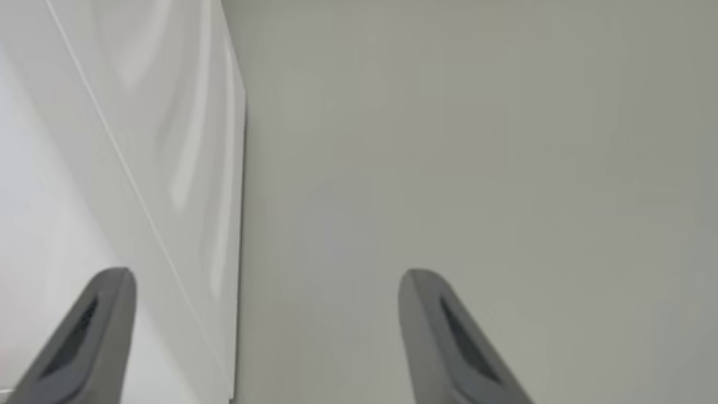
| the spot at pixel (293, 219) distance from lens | 61.1 cm. |
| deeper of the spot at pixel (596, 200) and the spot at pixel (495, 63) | The spot at pixel (495, 63). |
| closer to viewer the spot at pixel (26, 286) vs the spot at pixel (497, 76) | The spot at pixel (26, 286). |
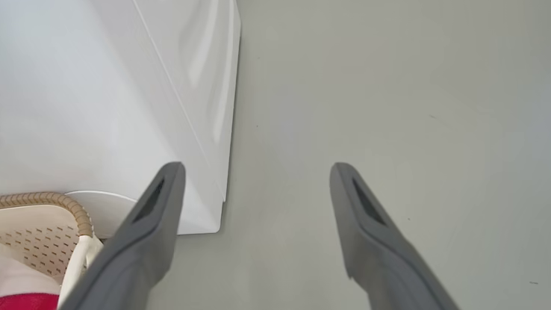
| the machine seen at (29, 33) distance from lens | 19.7 cm. |
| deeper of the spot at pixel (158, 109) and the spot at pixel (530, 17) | The spot at pixel (530, 17). |
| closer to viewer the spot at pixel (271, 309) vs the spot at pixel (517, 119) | The spot at pixel (271, 309). |
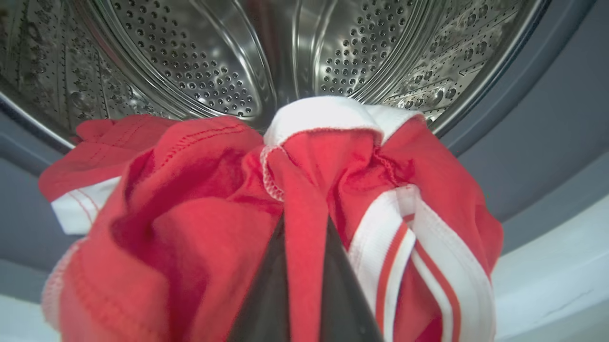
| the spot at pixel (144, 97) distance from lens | 35.5 cm. |
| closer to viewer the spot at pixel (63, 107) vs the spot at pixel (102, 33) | The spot at pixel (63, 107). |
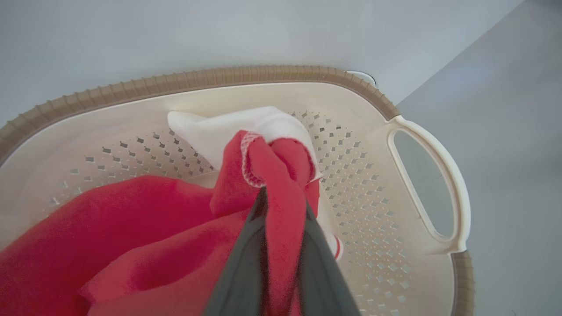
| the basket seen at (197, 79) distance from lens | 16.1 cm. |
